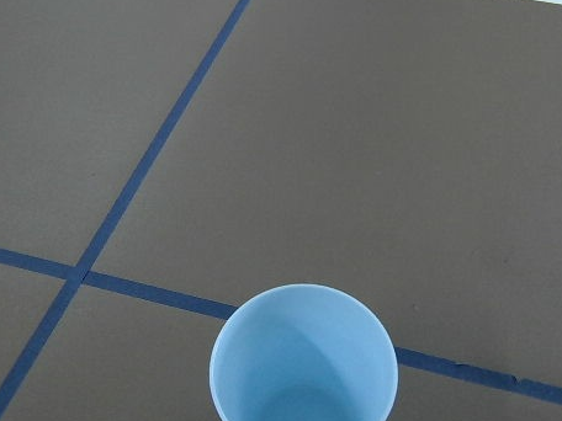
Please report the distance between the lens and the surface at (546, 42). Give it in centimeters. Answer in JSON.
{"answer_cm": 50.1}
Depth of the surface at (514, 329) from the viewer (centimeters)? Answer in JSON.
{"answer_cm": 33.1}
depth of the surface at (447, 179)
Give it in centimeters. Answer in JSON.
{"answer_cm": 40.4}
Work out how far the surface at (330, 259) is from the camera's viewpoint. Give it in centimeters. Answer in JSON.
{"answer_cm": 36.5}
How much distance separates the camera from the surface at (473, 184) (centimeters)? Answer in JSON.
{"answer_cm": 40.1}
